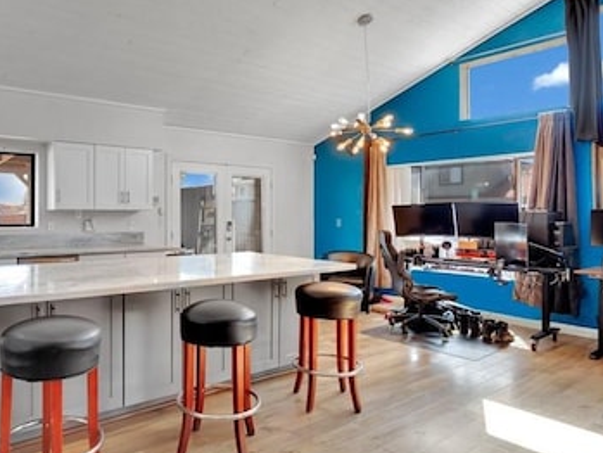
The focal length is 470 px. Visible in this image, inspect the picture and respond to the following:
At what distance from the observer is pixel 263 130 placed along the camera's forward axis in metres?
7.07

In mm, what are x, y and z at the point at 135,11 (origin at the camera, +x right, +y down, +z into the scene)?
(-1486, -1922, 3905)

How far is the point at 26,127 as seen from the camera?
4.43 m

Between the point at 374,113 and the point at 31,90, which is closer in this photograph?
the point at 31,90

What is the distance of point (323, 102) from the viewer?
22.3 feet

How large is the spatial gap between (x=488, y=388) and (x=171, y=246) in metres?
3.83

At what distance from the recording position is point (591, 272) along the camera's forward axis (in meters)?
4.90

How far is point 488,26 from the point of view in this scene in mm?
6094

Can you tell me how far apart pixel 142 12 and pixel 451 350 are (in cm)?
420

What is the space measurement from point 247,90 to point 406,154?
8.11ft

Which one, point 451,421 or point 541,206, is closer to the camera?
point 451,421

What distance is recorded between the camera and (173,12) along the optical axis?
161 inches

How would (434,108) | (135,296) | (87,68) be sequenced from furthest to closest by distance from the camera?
(434,108) > (87,68) > (135,296)

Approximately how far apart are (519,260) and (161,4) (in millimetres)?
4304

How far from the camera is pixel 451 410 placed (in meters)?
3.34

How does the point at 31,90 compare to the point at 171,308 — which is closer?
the point at 171,308

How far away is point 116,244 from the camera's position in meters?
5.32

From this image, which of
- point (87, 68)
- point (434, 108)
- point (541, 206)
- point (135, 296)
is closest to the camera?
point (135, 296)

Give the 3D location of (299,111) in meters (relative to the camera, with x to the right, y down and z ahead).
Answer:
(-0.09, -1.66, 6.83)

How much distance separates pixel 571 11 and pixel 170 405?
5.65 meters

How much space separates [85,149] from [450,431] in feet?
13.8

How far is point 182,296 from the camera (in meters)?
3.00

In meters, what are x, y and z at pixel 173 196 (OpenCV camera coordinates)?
(-1.80, -0.42, 6.25)
